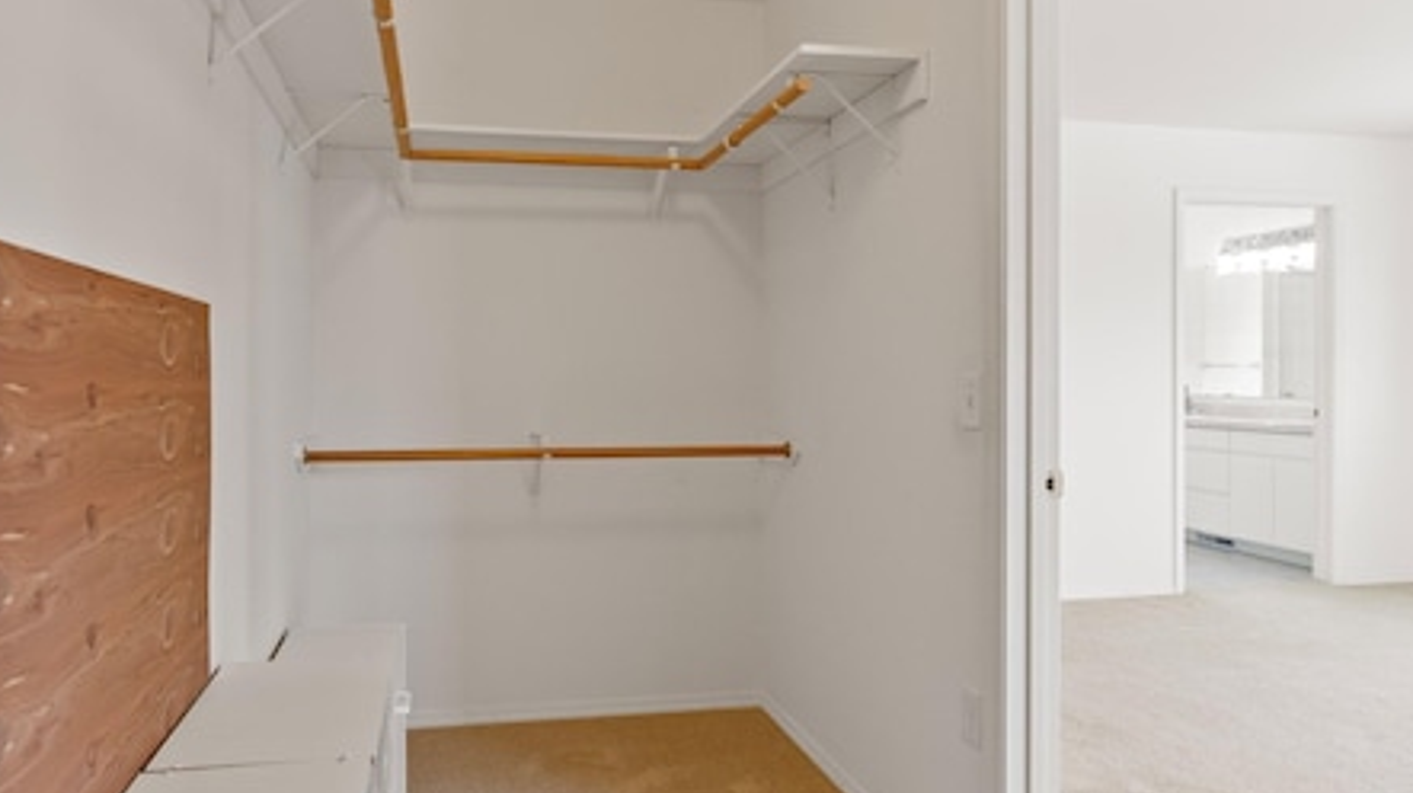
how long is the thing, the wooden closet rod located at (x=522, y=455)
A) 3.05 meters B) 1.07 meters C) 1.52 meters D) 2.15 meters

C)

